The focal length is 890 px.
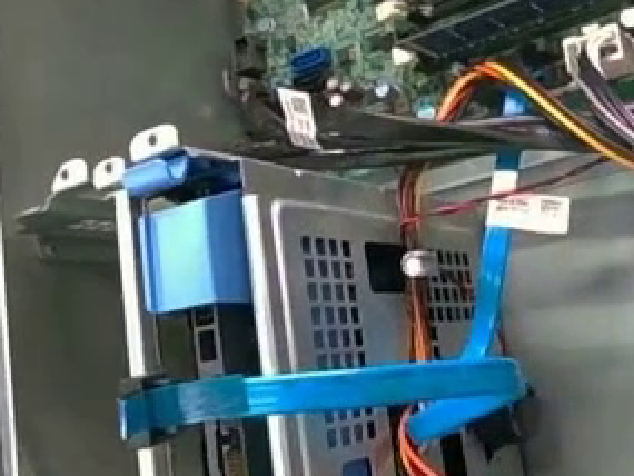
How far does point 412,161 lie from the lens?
28.5cm

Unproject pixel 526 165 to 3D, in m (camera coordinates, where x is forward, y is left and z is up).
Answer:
(0.297, -0.071, 0.024)

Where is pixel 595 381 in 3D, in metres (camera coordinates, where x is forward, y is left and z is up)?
(0.319, -0.100, -0.052)

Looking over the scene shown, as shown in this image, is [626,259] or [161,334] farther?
[626,259]

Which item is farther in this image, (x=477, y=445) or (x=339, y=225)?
(x=477, y=445)

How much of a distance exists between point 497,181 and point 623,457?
113 mm

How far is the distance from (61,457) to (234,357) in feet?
0.296

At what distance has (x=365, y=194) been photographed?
27.6 cm

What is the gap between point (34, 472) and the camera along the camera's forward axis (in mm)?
265

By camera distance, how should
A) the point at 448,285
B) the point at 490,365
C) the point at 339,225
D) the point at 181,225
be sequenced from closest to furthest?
the point at 490,365 → the point at 181,225 → the point at 339,225 → the point at 448,285

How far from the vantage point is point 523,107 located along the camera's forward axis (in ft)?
0.922

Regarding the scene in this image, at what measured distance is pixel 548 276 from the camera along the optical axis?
1.086 ft

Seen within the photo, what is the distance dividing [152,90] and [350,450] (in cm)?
16.6

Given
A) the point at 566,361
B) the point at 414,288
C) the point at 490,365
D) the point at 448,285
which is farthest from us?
the point at 566,361

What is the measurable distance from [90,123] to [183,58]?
0.072 meters

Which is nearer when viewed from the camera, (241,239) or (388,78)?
(241,239)

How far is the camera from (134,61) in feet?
1.085

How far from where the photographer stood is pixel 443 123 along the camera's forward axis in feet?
0.900

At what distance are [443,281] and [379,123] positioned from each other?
5.9cm

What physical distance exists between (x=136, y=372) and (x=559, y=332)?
0.544ft

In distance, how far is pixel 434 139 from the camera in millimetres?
277

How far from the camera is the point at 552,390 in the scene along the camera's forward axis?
32.7 cm

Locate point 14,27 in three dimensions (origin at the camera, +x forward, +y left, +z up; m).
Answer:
(0.276, 0.095, 0.066)
